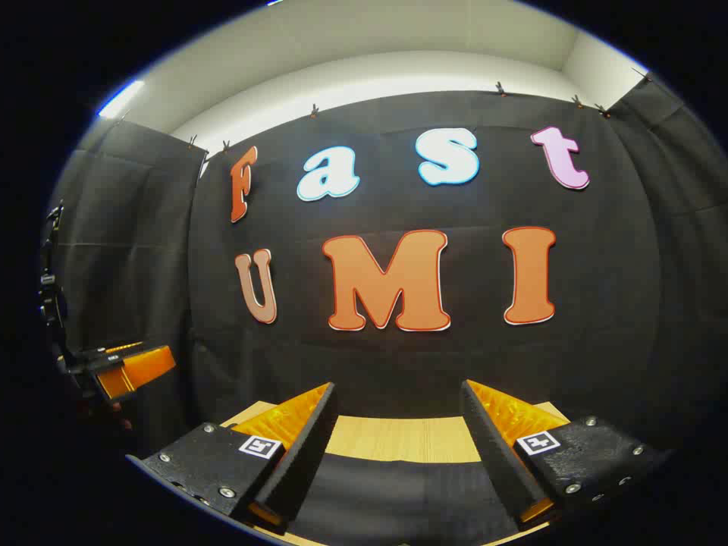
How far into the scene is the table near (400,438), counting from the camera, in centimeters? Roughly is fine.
58
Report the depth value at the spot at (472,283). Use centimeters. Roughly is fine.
59
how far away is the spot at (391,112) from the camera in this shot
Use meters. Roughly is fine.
0.68
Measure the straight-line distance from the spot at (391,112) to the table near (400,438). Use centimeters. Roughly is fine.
121
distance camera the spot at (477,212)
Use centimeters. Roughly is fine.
59
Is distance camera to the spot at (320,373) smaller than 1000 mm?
yep
